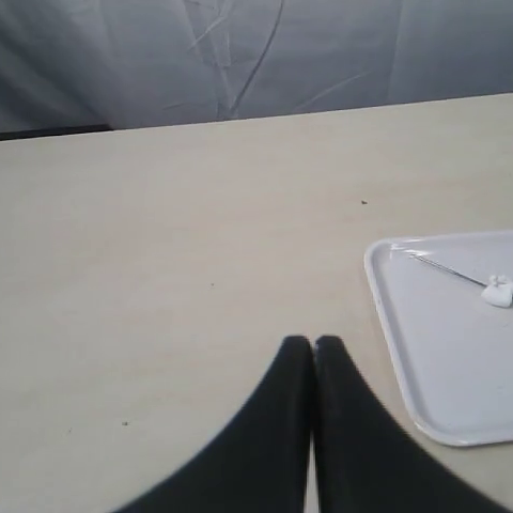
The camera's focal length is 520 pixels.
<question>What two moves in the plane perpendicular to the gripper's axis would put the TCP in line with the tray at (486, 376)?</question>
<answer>13.2 cm to the right; 16.8 cm down</answer>
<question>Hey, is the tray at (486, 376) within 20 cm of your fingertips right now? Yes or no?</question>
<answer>no</answer>
